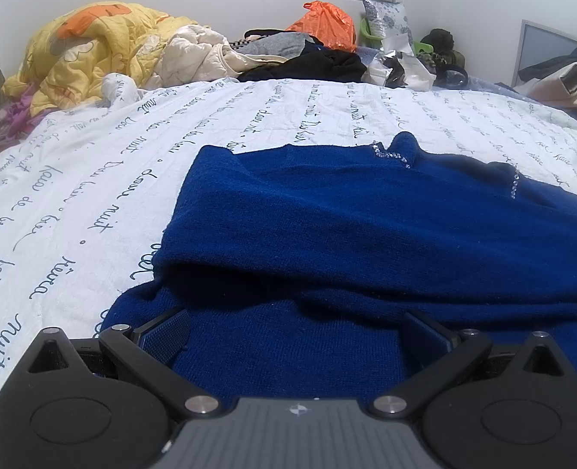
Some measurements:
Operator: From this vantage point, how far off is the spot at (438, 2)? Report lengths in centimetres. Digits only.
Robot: 206.7
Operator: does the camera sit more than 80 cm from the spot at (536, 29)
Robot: Yes.
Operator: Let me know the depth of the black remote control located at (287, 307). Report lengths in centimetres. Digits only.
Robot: Can't see any black remote control.
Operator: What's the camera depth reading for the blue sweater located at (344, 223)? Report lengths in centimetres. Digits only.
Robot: 16.8
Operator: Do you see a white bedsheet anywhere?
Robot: Yes.
